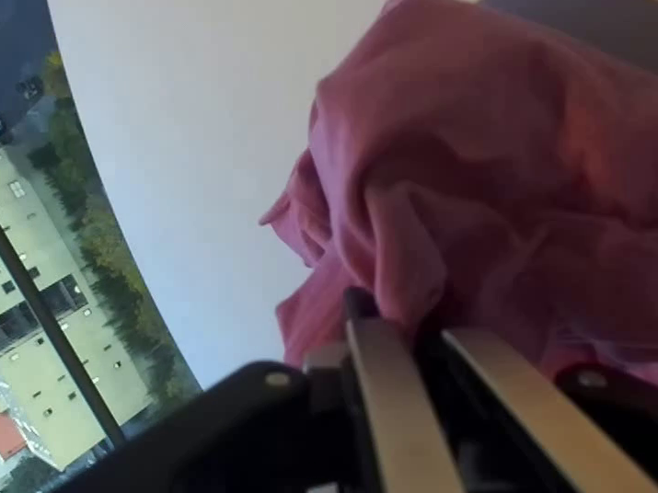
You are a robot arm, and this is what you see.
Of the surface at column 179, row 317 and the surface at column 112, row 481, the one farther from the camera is the surface at column 179, row 317.
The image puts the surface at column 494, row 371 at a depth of 4.5 inches.
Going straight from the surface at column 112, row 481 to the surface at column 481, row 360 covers 2.5 inches.
